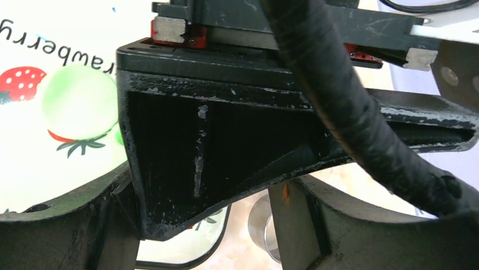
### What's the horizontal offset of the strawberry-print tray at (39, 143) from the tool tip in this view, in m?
0.139 m to the left.

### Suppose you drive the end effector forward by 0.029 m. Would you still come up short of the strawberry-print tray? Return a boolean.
True

